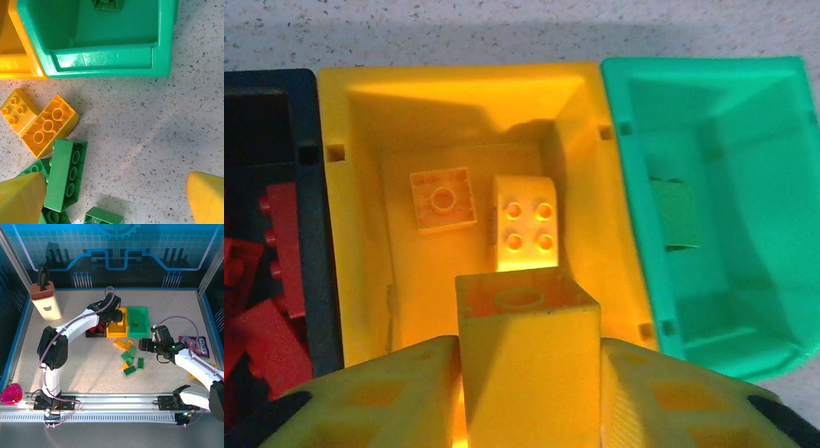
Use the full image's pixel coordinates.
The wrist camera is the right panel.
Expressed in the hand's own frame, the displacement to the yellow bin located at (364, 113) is 7.1 centimetres left, 4.4 centimetres up and 9.2 centimetres forward.
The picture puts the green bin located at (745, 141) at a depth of 22.5 centimetres.
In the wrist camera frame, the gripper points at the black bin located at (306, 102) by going up.
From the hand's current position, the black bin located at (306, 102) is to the left.
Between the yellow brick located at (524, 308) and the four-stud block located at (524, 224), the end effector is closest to the yellow brick.
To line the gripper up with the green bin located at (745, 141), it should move 13.6 centimetres right and 1.6 centimetres up.
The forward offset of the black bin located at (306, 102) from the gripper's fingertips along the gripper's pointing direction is 7.3 centimetres.
